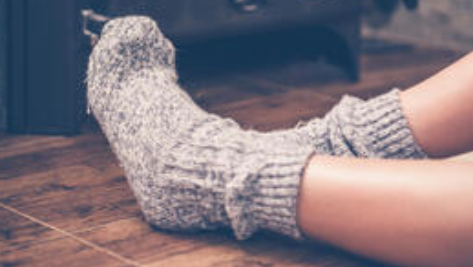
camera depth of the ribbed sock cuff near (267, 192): 1.6 m
